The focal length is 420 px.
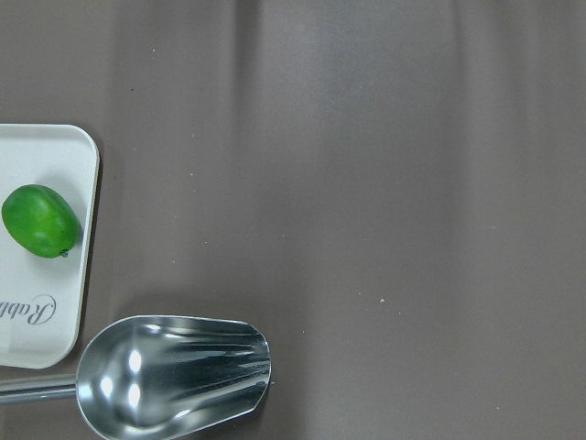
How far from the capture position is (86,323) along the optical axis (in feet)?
1.256

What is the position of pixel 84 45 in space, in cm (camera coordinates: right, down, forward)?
(-20.9, -17.3, 42.1)

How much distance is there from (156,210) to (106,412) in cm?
17.2

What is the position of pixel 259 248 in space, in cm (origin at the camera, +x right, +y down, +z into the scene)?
(-3.1, 2.7, 37.4)

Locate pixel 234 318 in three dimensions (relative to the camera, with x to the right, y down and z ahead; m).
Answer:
(-0.052, 0.087, 0.369)

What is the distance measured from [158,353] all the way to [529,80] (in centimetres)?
39.2

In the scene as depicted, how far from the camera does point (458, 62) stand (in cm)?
37.6

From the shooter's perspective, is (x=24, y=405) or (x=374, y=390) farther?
(x=24, y=405)

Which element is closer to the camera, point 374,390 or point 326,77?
point 374,390

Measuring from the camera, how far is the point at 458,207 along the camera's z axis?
1.181 feet

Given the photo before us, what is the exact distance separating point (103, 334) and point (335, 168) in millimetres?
235

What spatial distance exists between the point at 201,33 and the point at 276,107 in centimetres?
10.7

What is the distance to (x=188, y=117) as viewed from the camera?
0.398 m

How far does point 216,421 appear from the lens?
13.53 inches

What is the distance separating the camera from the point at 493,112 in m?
0.367

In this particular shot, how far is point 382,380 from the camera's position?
0.348 m

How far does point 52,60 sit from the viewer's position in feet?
1.387

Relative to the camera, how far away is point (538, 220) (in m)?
0.351

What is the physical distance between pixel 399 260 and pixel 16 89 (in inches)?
16.11

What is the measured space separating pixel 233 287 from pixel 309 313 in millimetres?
70
